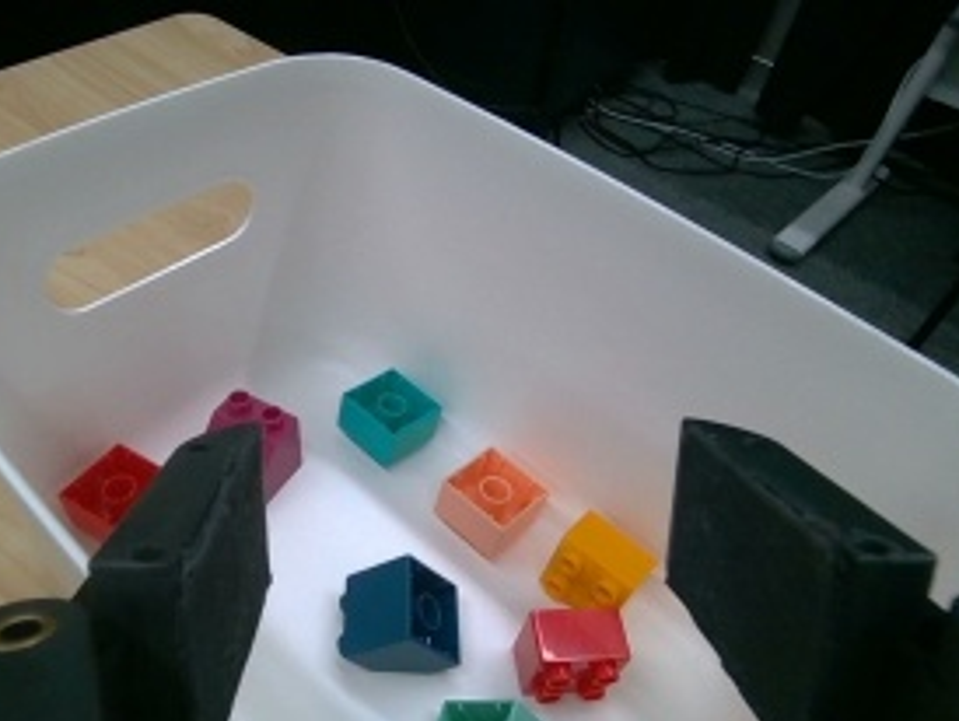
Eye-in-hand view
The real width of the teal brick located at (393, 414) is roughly 3.7 centimetres.
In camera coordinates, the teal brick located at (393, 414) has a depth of 32.0 centimetres.
